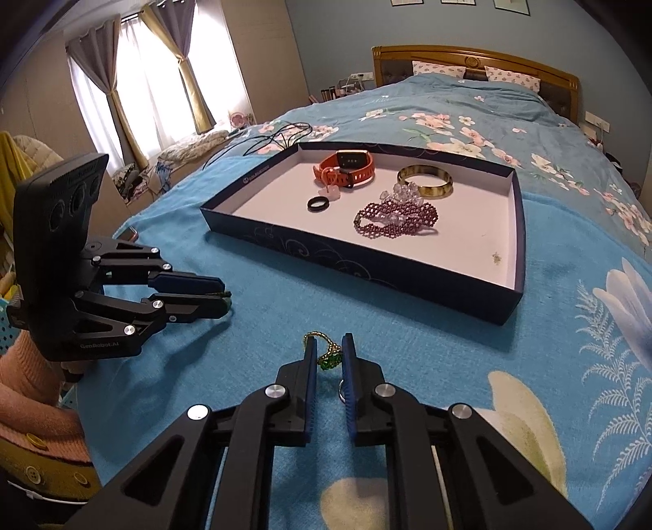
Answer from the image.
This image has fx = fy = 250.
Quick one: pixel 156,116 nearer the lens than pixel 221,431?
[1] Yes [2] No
2
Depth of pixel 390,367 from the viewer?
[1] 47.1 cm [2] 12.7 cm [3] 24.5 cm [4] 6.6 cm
2
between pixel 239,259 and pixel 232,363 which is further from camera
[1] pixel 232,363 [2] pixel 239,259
2
